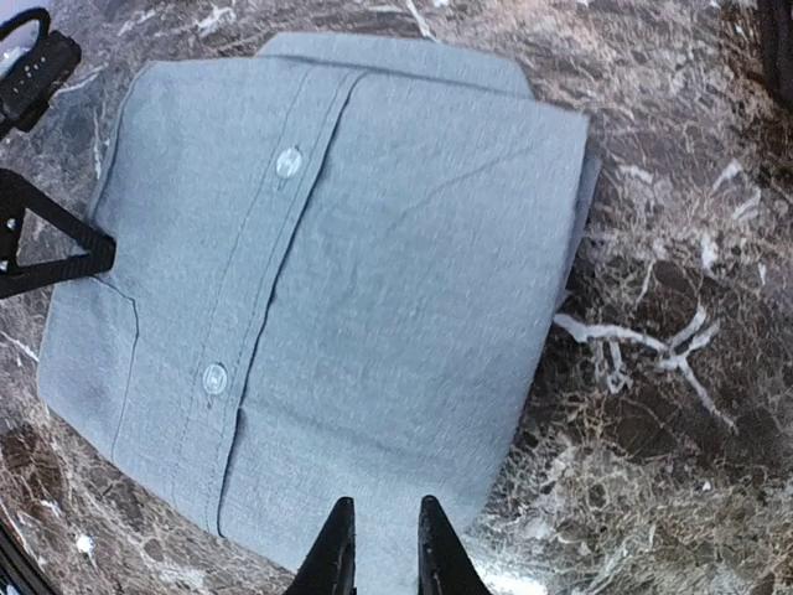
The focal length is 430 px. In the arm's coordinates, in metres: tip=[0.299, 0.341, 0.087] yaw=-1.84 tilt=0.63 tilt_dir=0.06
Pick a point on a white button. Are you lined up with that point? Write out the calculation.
White button: at (216, 377)
Where the gripper would land, going straight down: (422, 462)
Offset right in the picture ≈ -0.091 m
Offset up in the picture ≈ 0.030 m
Picture right, in the arm's axes = (cos(yaw), sin(yaw)) = (cos(-1.84), sin(-1.84)) = (-0.266, -0.964)
Picture up, in the arm's axes = (-sin(yaw), cos(yaw)) = (0.964, -0.266)
Move = offset right × picture right + offset up × picture up = -0.091 × (-0.266, -0.964) + 0.030 × (0.964, -0.266) = (0.053, 0.080) m
Goal = tip + move = (0.299, 0.341) + (0.053, 0.080) = (0.352, 0.421) m
Length of the move = √(0.053² + 0.080²) = 0.096 m
Lined up (within 0.02 m)? 0.096 ≥ 0.02, so no
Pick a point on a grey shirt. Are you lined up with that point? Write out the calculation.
Grey shirt: at (345, 216)
Where the gripper would land, going straight down: (422, 462)
Offset right in the picture ≈ -0.028 m
Offset up in the picture ≈ 0.094 m
Picture right, in the arm's axes = (cos(yaw), sin(yaw)) = (cos(-1.84), sin(-1.84)) = (-0.266, -0.964)
Picture up, in the arm's axes = (-sin(yaw), cos(yaw)) = (0.964, -0.266)
Move = offset right × picture right + offset up × picture up = -0.028 × (-0.266, -0.964) + 0.094 × (0.964, -0.266) = (0.098, 0.002) m
Goal = tip + move = (0.299, 0.341) + (0.098, 0.002) = (0.397, 0.343) m
Length of the move = √(0.098² + 0.002²) = 0.098 m
Lined up (within 0.02 m)? 0.098 ≥ 0.02, so no
